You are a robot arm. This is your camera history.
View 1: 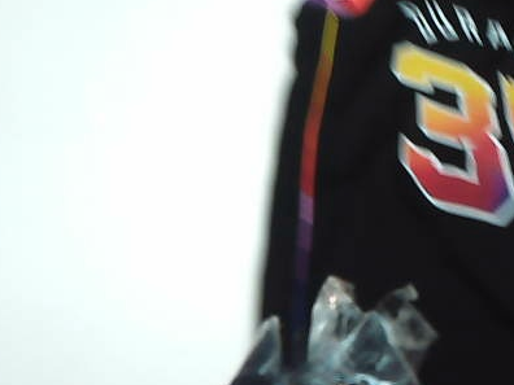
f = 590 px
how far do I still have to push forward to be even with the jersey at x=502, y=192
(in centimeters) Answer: 29.0 cm
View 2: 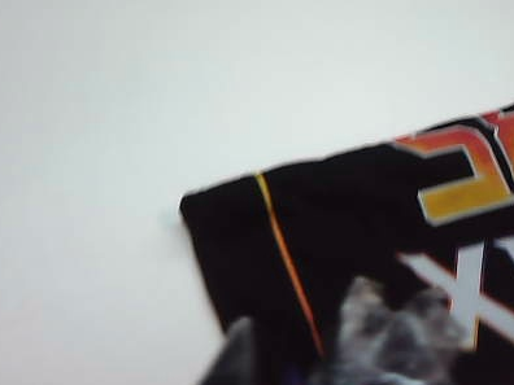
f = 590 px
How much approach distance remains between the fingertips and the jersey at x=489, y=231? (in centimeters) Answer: 25.5 cm
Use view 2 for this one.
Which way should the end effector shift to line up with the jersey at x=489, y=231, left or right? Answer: right
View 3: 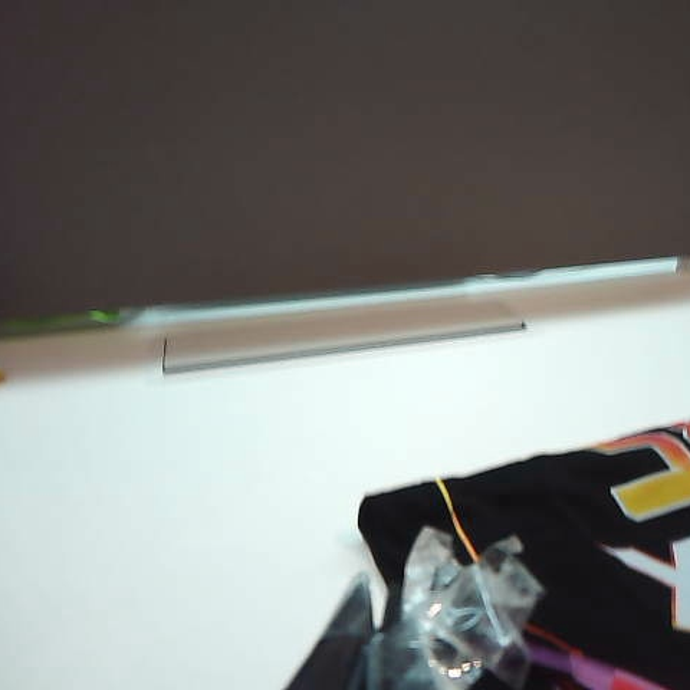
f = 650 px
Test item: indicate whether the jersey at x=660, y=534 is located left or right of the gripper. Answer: right
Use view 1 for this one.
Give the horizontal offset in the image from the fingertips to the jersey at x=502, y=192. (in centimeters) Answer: right 12.3 cm
